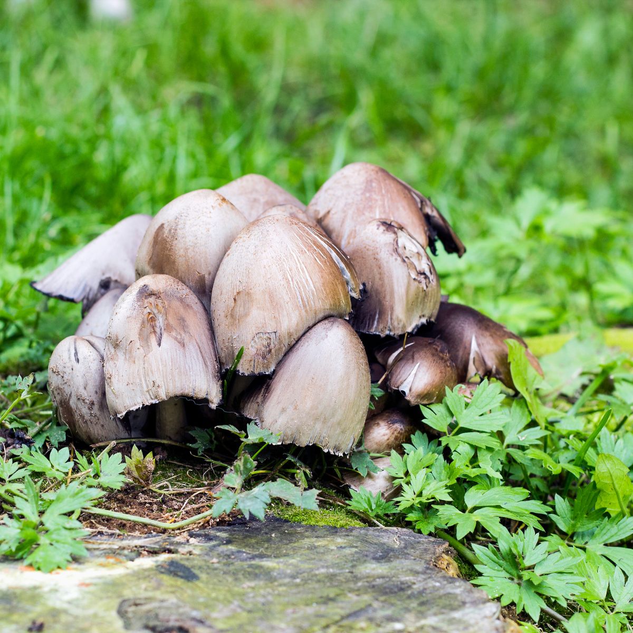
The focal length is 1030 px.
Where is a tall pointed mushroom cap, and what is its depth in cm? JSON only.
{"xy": [376, 203], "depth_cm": 44.9}
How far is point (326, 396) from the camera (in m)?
0.389
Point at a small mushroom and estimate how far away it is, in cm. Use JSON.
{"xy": [159, 353], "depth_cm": 38.5}
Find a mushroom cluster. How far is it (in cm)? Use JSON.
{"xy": [268, 314], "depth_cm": 39.0}
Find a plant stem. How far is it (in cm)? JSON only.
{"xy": [148, 520], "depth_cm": 36.9}
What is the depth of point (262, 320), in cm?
38.9
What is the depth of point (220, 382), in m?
0.397
